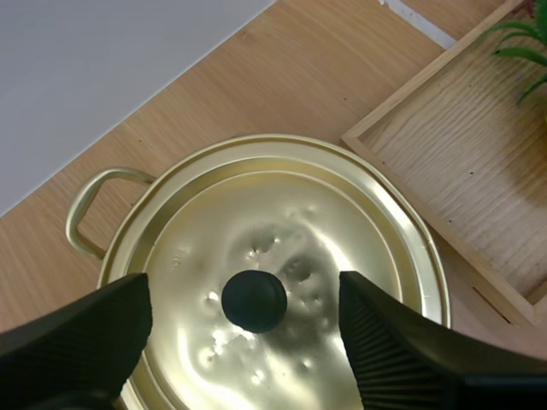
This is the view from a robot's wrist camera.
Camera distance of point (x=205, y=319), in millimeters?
Estimated at 159 millimeters.
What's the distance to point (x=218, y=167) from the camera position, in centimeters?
Maybe 18.1 centimeters.
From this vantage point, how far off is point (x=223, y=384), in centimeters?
15.3 centimeters from the camera.
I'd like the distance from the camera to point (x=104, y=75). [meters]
The depth is 0.303 meters.
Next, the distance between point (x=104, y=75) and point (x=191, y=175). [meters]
I get 0.196 meters.
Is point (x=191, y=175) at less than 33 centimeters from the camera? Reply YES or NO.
YES
